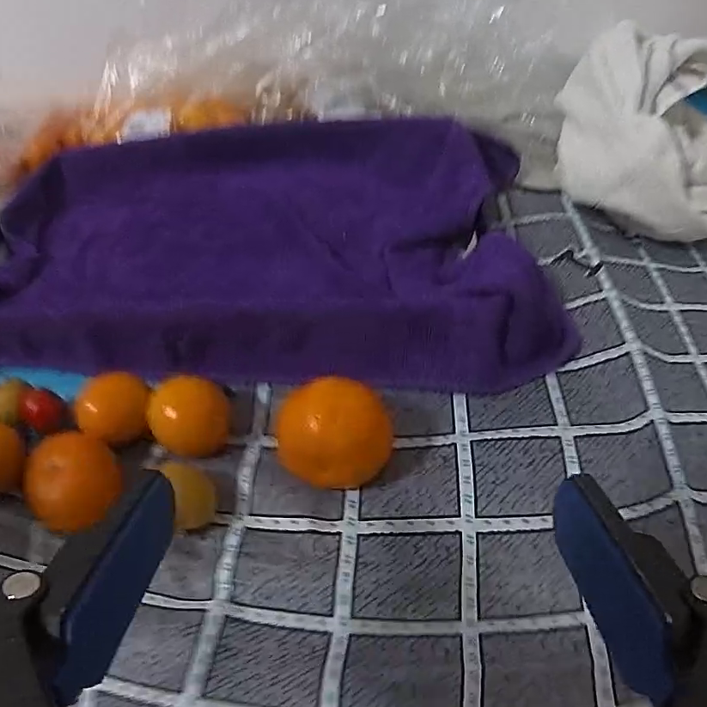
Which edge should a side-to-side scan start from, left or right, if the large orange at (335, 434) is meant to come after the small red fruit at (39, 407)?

left

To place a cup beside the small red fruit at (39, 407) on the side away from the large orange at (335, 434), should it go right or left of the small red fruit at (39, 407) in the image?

left

